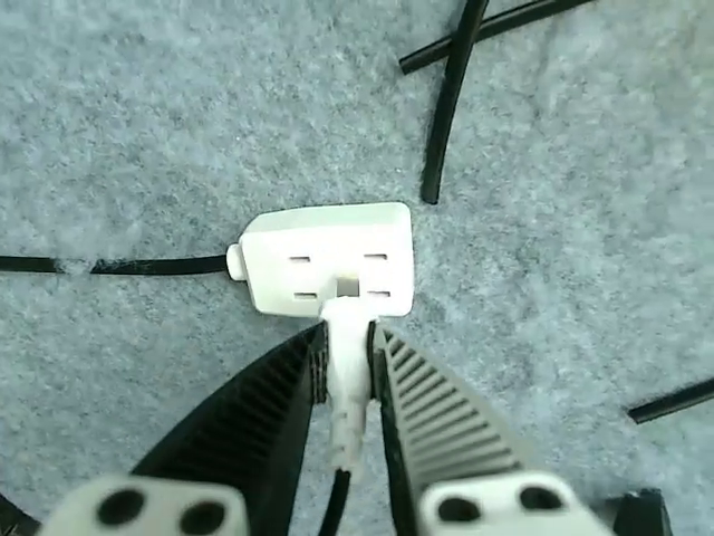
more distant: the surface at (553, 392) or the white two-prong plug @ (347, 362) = the surface at (553, 392)
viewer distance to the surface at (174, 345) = 0.186 m
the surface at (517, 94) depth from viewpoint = 0.134 m
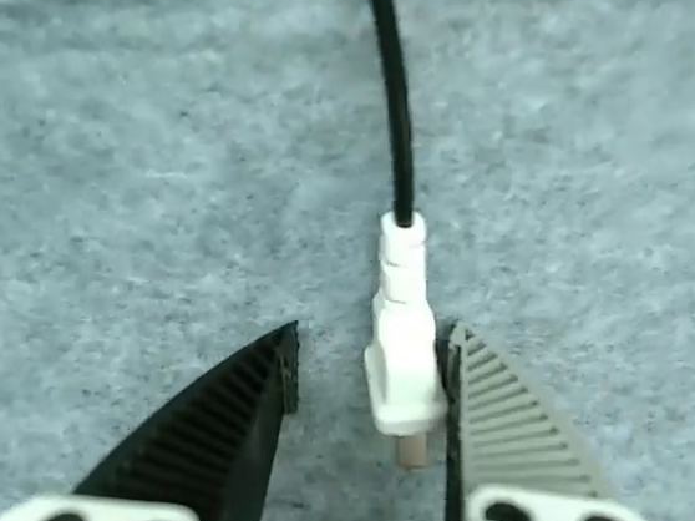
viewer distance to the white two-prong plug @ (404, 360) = 0.112 m
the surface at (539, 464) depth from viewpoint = 0.085 m
